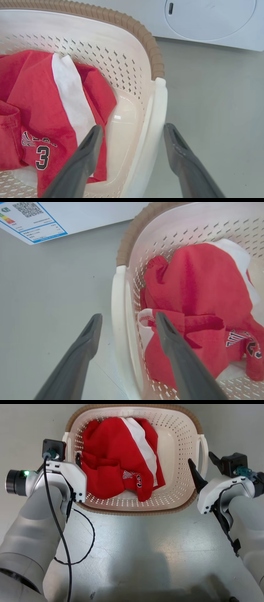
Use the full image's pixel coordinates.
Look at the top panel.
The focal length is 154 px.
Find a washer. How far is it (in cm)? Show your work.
Pixel: (211, 15)
Endpoints: (165, 15), (251, 15)
Span in pixels = 251 - 165 = 86 px
Real span ≈ 10.6 cm
Distance = focal length · real span / span in pixels = 154 · 10.6 / 86 = 19.0 cm
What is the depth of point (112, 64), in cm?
19.3
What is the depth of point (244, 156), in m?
0.234
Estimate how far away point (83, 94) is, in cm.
20.9
